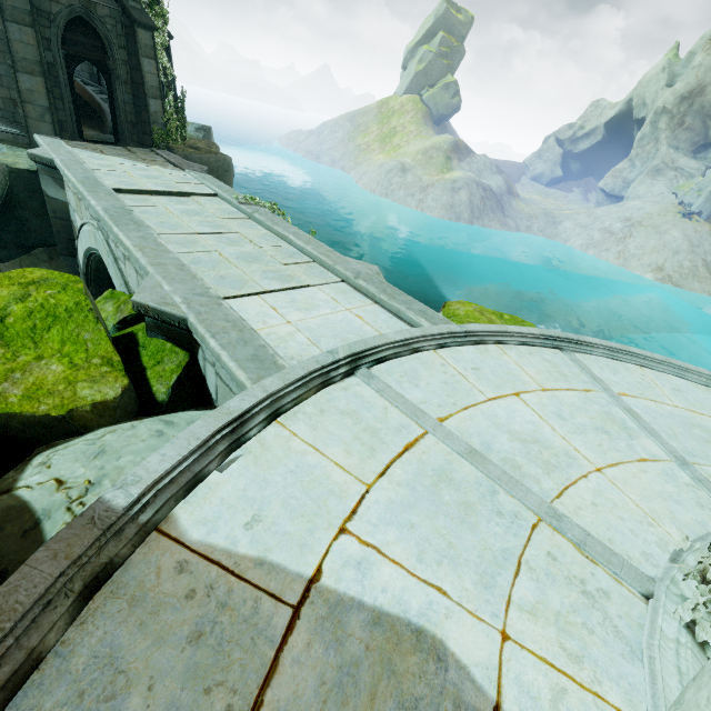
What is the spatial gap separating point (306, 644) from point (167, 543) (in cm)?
125

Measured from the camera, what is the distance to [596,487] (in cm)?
415

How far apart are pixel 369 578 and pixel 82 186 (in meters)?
10.5

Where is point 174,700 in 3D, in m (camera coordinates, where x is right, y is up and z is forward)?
(-1.03, -1.98, 2.04)

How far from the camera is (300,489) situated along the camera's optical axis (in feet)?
10.9

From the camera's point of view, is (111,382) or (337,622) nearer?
(337,622)

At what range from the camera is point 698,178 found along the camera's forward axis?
4481cm

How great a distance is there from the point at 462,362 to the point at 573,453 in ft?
6.57

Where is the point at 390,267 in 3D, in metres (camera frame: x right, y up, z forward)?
(3.65, 9.20, 37.03)

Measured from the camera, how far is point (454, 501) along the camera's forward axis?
356 centimetres

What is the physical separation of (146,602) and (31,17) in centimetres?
1649

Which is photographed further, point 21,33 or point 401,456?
point 21,33

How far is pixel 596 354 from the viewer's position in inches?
282

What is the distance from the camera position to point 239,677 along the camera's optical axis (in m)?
2.17

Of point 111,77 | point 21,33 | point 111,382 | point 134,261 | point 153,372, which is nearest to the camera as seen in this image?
point 111,382

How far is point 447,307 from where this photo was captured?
13578 mm

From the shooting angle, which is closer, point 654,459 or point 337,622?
point 337,622

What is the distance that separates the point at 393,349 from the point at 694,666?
13.9 feet

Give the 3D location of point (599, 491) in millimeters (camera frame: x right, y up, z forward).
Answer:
(2816, -1572, 4105)

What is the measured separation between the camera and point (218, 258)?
7.30m

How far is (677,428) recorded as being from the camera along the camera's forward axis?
5594mm

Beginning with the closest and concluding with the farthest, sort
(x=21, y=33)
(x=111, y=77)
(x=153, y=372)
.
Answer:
(x=153, y=372) → (x=21, y=33) → (x=111, y=77)

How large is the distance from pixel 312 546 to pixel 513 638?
166 centimetres
